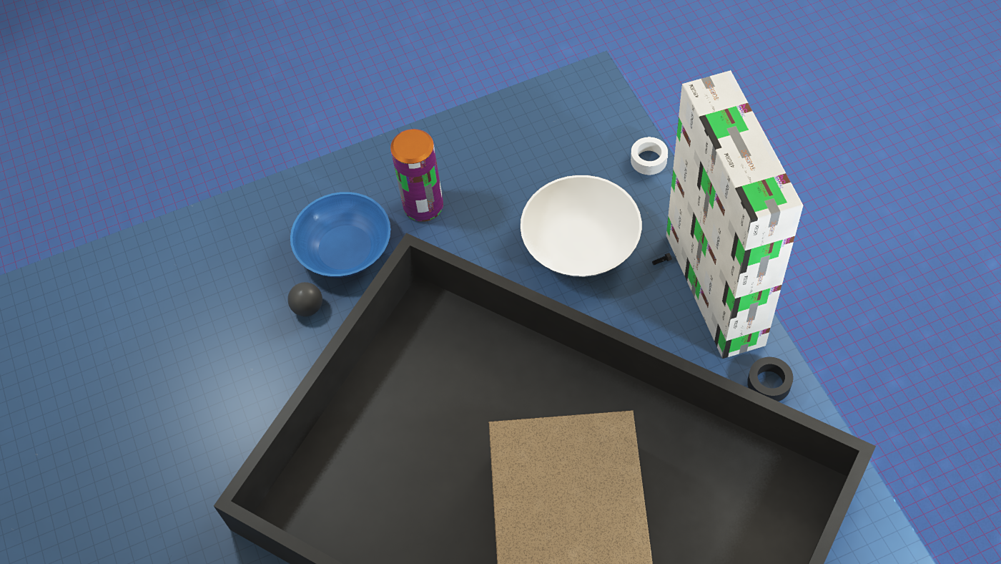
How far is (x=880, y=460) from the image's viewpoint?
7.638 ft

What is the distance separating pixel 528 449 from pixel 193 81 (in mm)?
1864

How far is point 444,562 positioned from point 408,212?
46.5cm

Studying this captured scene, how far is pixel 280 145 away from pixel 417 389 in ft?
4.73

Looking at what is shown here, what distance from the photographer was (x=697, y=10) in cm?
294.0

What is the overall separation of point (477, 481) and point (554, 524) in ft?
0.50

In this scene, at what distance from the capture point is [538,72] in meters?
2.87

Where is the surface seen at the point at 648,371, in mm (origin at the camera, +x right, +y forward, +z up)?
(173, 1446, -105)

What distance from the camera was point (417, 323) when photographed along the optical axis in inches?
60.31

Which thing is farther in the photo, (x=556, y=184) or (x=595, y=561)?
(x=556, y=184)

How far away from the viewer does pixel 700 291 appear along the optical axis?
1496 mm

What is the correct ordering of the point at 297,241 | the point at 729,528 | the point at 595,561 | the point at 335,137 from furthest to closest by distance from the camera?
the point at 335,137 > the point at 297,241 > the point at 729,528 > the point at 595,561

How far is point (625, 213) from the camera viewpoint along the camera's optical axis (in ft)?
5.17

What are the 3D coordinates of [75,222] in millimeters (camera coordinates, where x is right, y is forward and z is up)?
(-935, 2720, 131)

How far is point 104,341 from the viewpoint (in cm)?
154.7

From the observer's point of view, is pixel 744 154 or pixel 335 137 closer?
pixel 744 154

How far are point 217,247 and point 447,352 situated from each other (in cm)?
34.7

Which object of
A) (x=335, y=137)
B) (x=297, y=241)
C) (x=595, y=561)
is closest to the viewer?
(x=595, y=561)

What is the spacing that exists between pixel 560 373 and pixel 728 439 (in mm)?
212

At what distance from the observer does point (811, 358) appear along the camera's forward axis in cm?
244.7

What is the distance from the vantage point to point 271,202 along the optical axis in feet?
5.39

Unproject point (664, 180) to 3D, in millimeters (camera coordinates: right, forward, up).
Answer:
(216, 1626, 133)
